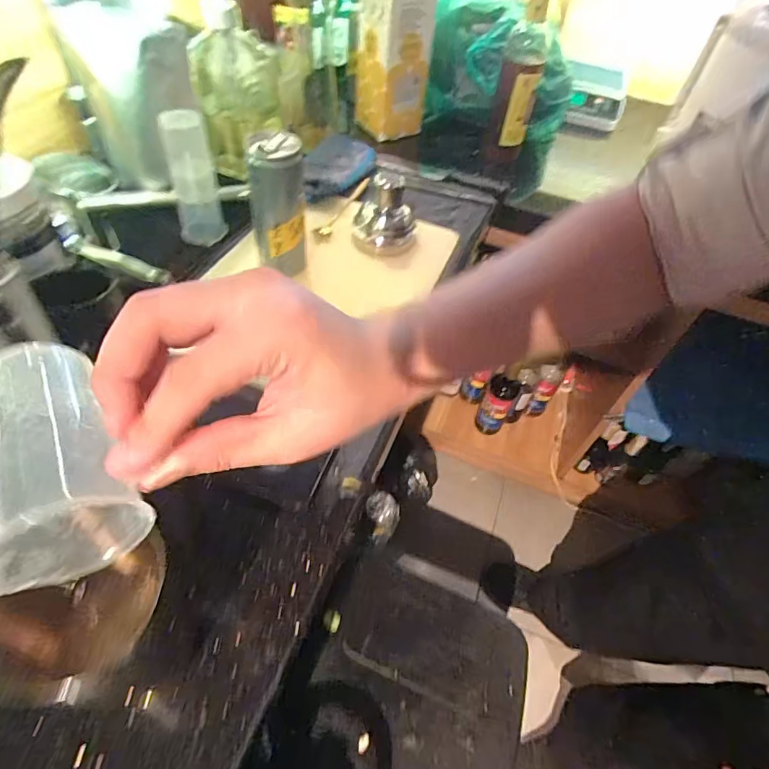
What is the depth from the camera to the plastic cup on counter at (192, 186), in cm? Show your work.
Edge pixels: (177, 109), (208, 247)
Real span parallel to the image plane: about 16.5 cm
Apparent span = sqrt((208 - 177)^2 + (247 - 109)^2) = 141 px
Focal length: about 470 px
Distance from the camera = focal length * real span / apparent span = 470 * 16.5 / 141 = 55.0 cm
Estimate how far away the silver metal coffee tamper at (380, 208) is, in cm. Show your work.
Edge pixels: (383, 170), (383, 256)
Real span parallel to the image plane: about 10.8 cm
Apparent span = 256 - 170 = 86 px
Distance from the camera = focal length * real span / apparent span = 470 * 10.8 / 86 = 59.0 cm
